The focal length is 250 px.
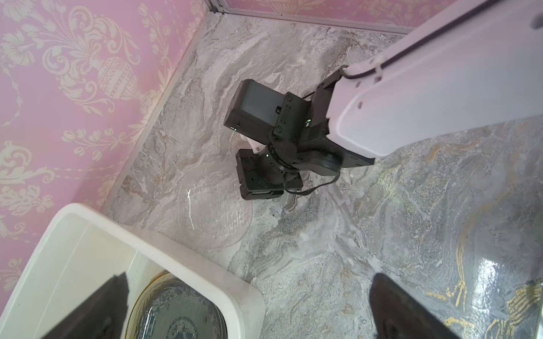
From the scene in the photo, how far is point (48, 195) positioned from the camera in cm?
46.2

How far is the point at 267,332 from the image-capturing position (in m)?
0.412

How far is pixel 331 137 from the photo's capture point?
21.1 cm

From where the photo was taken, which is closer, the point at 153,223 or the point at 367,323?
the point at 367,323

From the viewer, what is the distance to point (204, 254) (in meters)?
0.467

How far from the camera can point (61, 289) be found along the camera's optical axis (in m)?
0.384

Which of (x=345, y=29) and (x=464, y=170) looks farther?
(x=345, y=29)

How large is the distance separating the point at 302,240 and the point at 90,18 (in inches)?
21.09

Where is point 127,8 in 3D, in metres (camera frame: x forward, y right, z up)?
(0.468, -0.298, 0.313)

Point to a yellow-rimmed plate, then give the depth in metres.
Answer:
[150,290], 0.400 metres

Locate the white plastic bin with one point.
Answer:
(211, 279)

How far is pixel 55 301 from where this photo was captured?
0.380 metres

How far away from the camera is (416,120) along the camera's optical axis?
0.159 metres

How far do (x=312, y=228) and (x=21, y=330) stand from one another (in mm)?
452

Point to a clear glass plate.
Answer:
(215, 211)

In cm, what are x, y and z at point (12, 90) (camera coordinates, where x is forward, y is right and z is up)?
(35.5, -41.8, 11.8)

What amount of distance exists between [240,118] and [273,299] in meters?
0.290

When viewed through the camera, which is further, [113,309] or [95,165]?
[95,165]

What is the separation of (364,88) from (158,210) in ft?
1.559

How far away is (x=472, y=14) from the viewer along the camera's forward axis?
114 millimetres

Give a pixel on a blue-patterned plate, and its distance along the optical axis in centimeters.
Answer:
(179, 328), 39.1 centimeters
